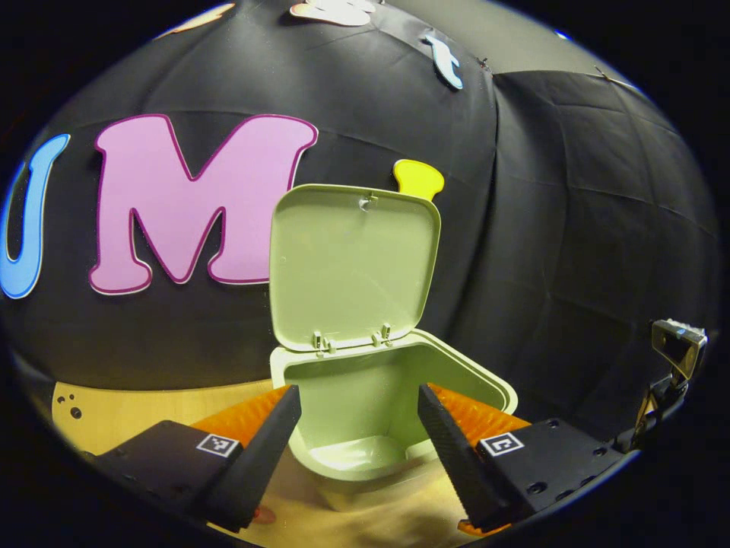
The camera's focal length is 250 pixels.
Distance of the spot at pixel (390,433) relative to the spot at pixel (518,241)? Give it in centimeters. About 64.1 cm
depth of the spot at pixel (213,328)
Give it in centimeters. About 34.4 cm
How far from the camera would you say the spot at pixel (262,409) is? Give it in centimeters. About 9.8 cm
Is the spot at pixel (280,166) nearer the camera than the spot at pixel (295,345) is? No
